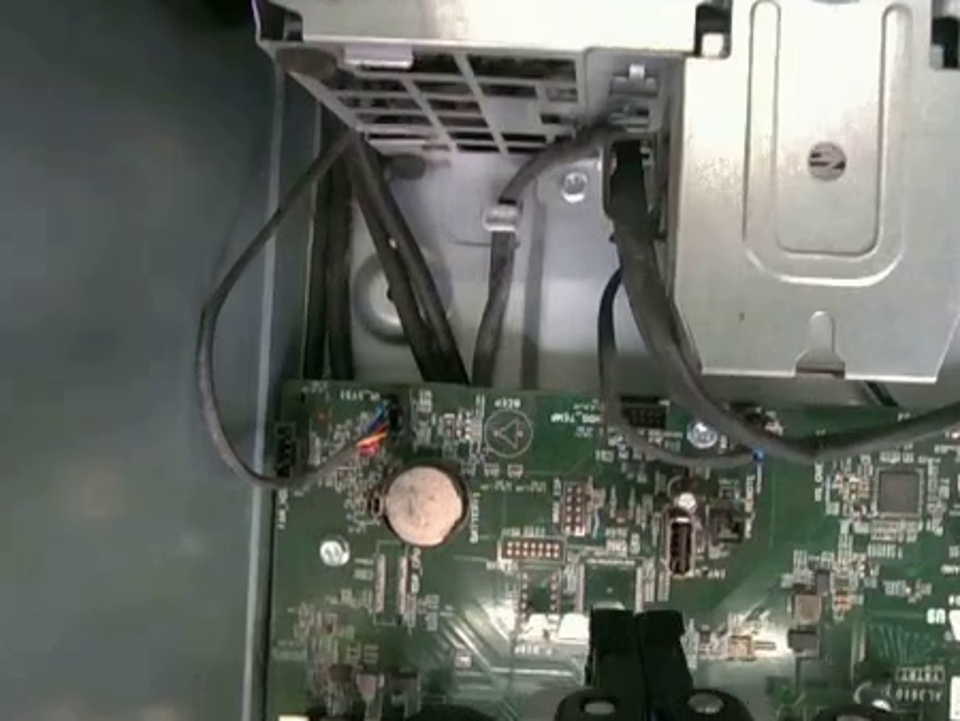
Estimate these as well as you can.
Input: Planning a pinch grasp on the round coin battery @ <423, 502>: how wide is it?
a) 2 cm b) 4 cm
Output: a) 2 cm
Input: From the round coin battery @ <423, 502>, how far is the green circuit board @ <937, 536>?
a) 58 cm b) 28 cm c) 13 cm
Output: c) 13 cm
Input: Estimate the distance between the camera and the green circuit board @ <937, 536>.
a) 22 cm b) 37 cm c) 13 cm d) 7 cm
Output: a) 22 cm
